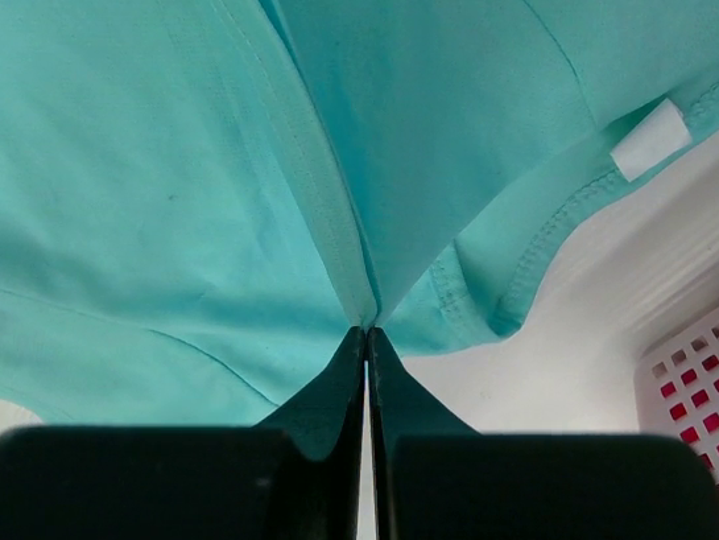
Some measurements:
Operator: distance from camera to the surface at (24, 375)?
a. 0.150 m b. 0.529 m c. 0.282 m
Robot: c
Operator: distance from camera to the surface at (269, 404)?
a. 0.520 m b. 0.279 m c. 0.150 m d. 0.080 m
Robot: b
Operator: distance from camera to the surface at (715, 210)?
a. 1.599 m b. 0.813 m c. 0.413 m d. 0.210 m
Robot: d
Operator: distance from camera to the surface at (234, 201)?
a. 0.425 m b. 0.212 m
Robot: b
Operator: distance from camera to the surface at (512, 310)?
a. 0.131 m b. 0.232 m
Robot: b
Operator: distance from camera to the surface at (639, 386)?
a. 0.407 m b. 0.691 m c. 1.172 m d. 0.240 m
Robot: d
